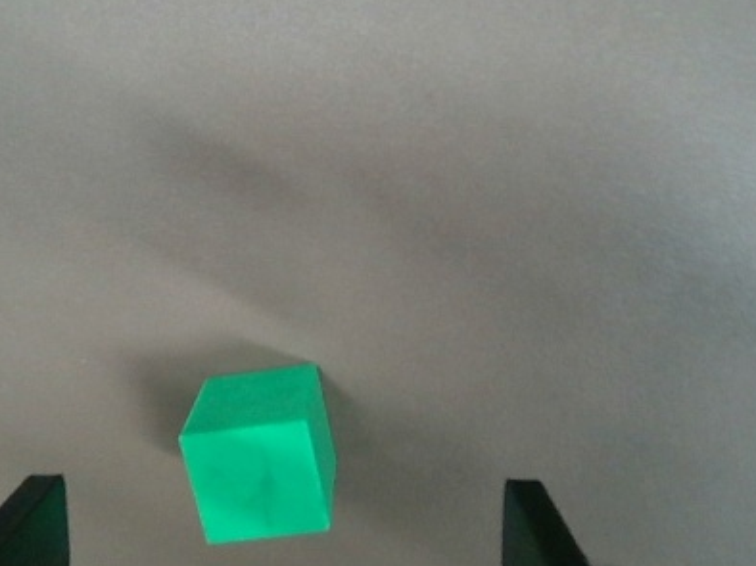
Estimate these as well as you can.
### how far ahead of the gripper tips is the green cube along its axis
2.4 centimetres

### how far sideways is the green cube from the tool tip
left by 0.6 centimetres

